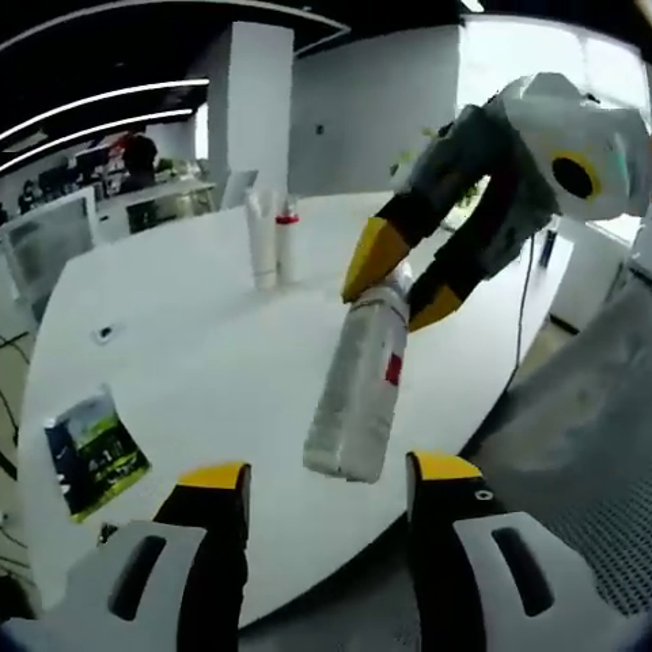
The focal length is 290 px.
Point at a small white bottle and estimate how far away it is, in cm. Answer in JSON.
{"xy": [349, 431], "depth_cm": 10.5}
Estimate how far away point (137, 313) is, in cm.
43.5
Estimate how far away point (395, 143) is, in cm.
237.5
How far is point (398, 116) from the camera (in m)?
2.210
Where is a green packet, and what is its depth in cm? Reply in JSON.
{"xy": [97, 455], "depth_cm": 20.6}
